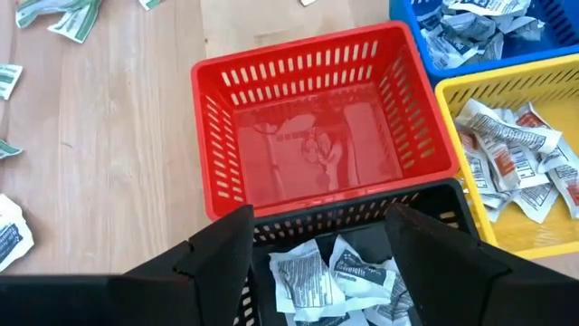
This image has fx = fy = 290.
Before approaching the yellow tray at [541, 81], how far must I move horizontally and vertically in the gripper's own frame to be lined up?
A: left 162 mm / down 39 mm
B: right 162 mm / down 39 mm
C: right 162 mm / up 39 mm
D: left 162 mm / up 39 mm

C: right 162 mm / up 39 mm

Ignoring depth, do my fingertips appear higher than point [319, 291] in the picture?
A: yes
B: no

A: yes

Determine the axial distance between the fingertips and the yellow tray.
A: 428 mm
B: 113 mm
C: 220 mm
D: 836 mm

B: 113 mm

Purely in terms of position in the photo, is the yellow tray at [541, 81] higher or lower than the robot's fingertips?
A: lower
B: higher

B: higher

